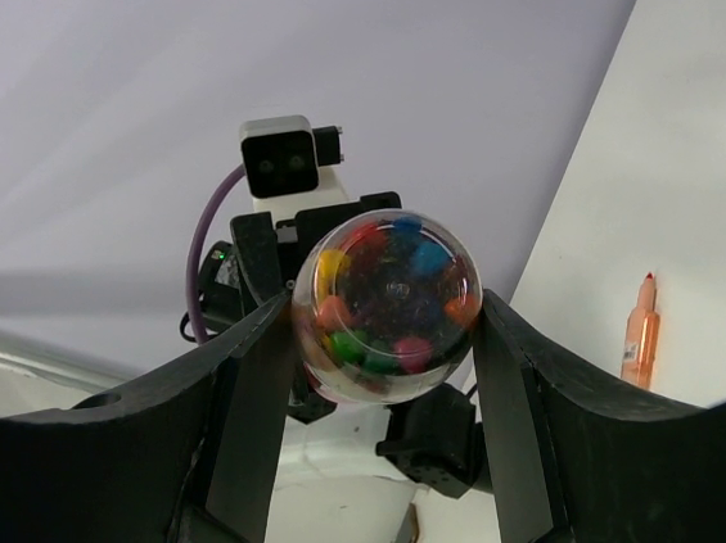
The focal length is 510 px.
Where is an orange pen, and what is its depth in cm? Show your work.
Pixel: (641, 333)
Edge pixels: (626, 327), (658, 332)
Size in pixels = √((658 − 626)² + (332 − 327)²) = 32 px
Physical size ≈ 2.4 cm
Depth = focal length × physical size / size in pixels = 510 × 2.4 / 32 = 38.2 cm
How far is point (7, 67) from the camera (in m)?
0.636
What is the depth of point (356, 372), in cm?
11.6
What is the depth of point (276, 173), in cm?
29.8
